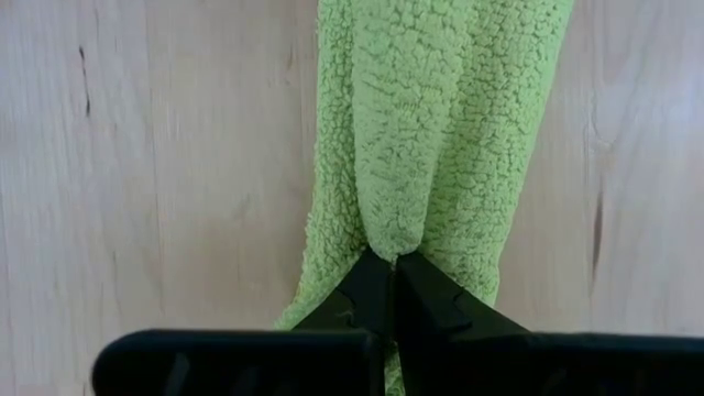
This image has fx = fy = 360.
Find a lime green towel. Give the pixel, then the depth in m. -> (x=441, y=143), 0.094 m
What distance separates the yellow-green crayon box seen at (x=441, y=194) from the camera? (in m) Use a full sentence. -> I can't find the yellow-green crayon box in this picture.
